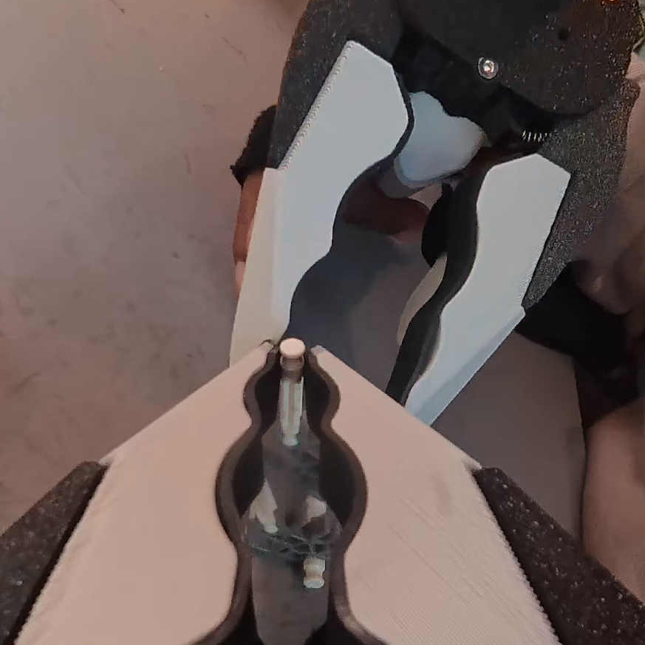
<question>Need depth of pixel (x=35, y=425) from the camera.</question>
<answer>It's roughly 5.8 in from the lens.</answer>
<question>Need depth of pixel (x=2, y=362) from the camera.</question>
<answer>It's roughly 6.0 in from the lens.</answer>
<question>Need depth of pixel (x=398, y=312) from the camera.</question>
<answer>It's roughly 11.2 in from the lens.</answer>
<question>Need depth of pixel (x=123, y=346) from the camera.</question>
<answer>It's roughly 7.0 in from the lens.</answer>
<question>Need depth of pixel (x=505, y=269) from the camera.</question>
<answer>It's roughly 6.8 in from the lens.</answer>
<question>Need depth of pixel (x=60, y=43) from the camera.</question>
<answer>It's roughly 9.2 in from the lens.</answer>
